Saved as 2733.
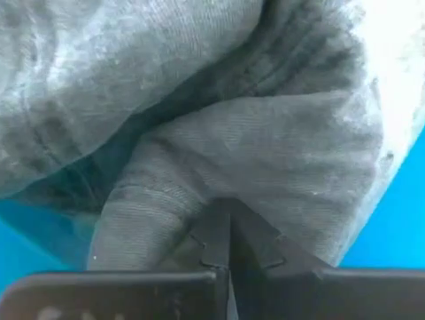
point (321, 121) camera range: 86 mm
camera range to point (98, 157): 108 mm
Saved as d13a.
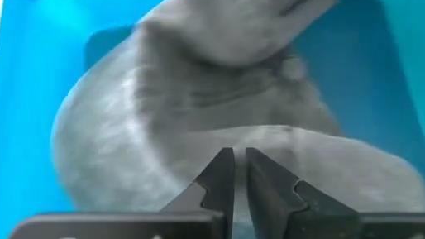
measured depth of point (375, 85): 190 mm
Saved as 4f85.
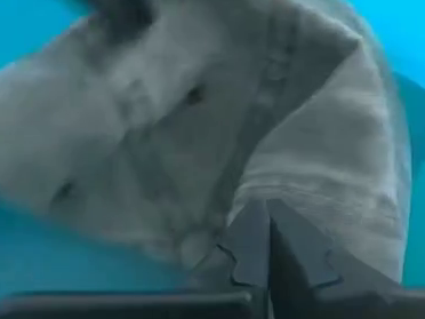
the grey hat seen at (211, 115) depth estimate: 166 mm
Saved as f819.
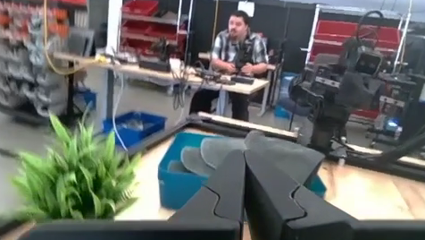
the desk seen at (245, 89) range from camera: 2201 mm
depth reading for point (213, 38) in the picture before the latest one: 152 mm
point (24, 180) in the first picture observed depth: 82 mm
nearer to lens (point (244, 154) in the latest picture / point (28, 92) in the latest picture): point (244, 154) in the latest picture
